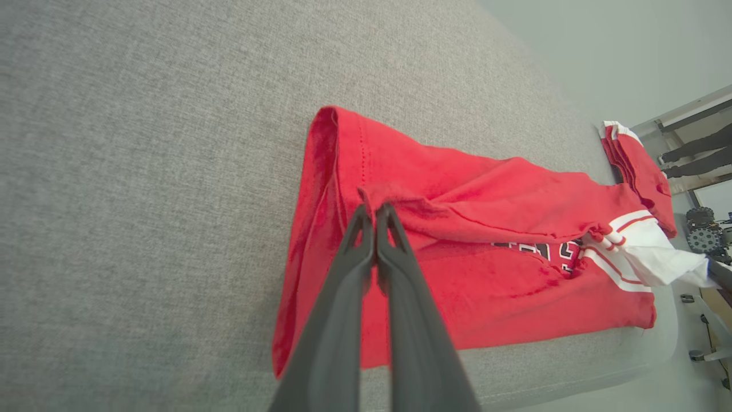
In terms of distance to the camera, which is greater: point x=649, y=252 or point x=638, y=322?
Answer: point x=638, y=322
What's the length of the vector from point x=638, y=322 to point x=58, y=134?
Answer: 0.497 metres
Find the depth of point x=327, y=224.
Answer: 0.141 metres
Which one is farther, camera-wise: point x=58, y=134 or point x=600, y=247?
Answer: point x=600, y=247
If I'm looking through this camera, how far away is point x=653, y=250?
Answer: 0.255 metres
